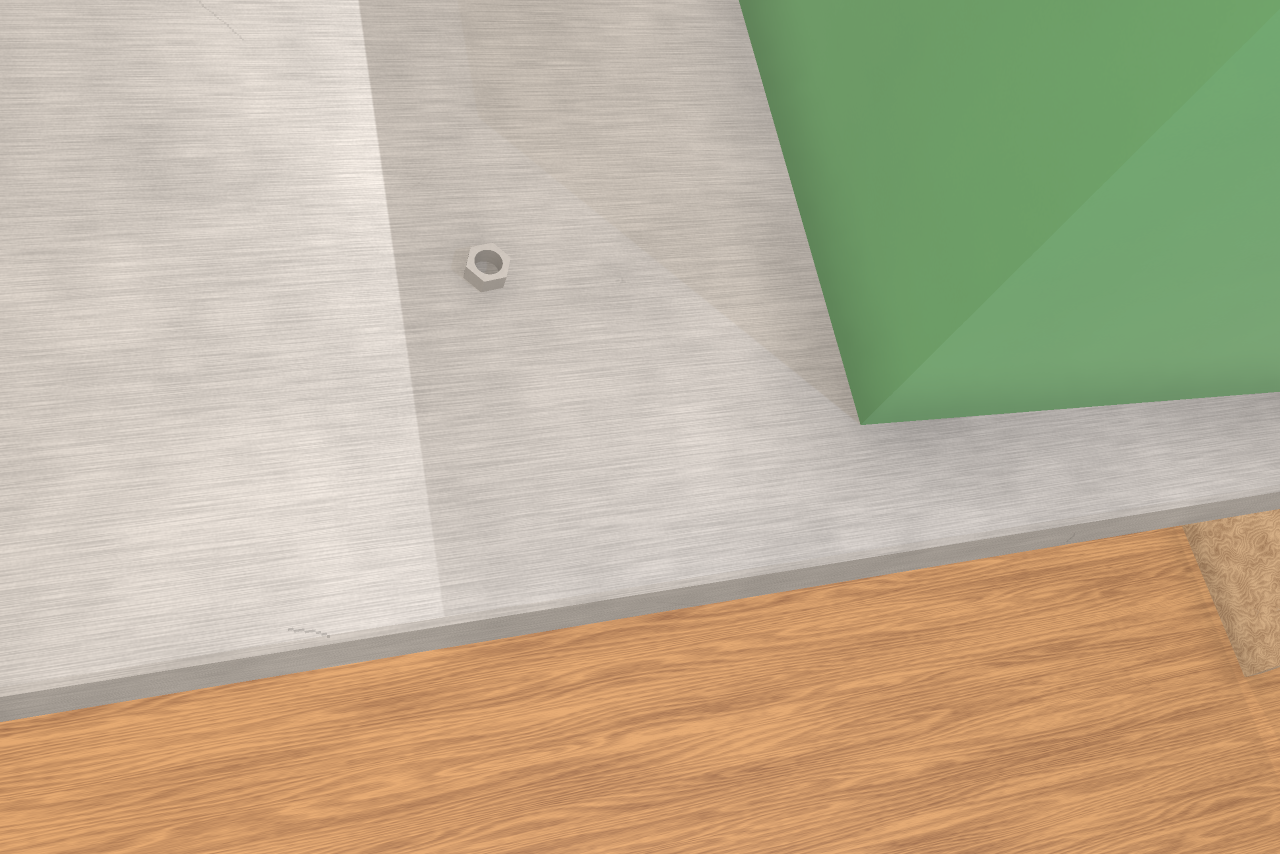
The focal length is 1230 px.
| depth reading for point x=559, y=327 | 0.387 m. |
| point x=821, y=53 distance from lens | 0.409 m. |
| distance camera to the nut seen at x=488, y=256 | 0.388 m. |
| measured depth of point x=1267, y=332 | 0.397 m. |
